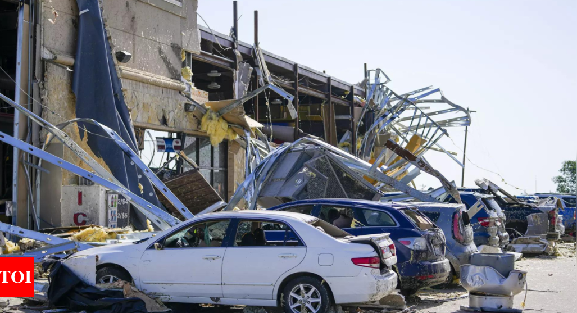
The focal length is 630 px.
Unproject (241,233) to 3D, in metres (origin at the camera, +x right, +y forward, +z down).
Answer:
(-0.65, 8.84, 1.08)

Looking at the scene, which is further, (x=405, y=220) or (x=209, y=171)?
(x=209, y=171)

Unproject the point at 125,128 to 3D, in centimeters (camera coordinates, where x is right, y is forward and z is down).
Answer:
(-431, 1661, -74)

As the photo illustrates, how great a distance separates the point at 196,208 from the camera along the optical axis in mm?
18323

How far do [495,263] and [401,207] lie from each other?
1.83 metres

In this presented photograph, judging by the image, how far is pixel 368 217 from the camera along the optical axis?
10.3 meters

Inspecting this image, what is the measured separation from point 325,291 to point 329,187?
6.97 metres

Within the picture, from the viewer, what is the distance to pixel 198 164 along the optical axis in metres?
21.3

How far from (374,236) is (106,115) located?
9.85m

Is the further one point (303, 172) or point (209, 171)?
point (209, 171)

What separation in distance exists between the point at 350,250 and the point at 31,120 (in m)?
10.00

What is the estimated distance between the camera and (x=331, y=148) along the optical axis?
15393mm

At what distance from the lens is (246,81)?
2473cm

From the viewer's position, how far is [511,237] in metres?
18.9

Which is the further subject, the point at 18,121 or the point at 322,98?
the point at 322,98

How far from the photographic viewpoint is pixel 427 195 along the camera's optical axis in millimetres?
15002

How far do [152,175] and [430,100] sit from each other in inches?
691

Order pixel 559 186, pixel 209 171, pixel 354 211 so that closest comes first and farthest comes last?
pixel 354 211, pixel 209 171, pixel 559 186

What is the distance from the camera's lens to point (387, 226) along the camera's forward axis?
396 inches

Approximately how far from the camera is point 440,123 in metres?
29.2

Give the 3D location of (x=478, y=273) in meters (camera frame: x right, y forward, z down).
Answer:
(2.68, 8.91, 1.66)

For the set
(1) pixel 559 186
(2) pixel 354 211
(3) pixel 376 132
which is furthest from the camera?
(1) pixel 559 186

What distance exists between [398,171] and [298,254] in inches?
401
